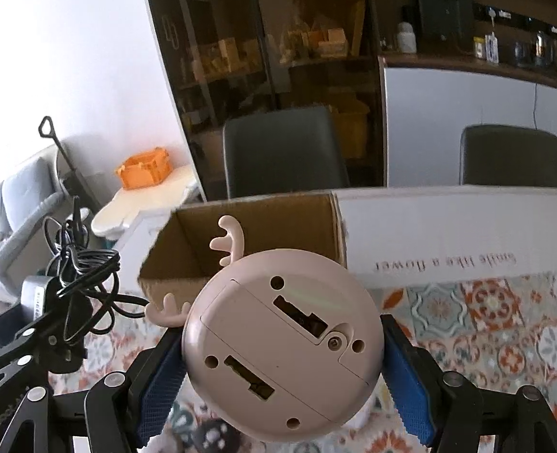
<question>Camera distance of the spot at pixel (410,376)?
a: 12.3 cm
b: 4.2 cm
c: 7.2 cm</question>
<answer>c</answer>
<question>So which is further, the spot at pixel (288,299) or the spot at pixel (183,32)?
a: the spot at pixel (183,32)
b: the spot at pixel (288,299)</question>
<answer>a</answer>
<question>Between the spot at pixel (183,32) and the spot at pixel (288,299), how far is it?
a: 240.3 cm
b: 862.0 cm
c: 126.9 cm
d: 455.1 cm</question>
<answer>c</answer>
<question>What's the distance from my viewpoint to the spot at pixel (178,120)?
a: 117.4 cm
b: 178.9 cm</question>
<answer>a</answer>
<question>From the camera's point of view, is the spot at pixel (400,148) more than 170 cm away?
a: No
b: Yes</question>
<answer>a</answer>
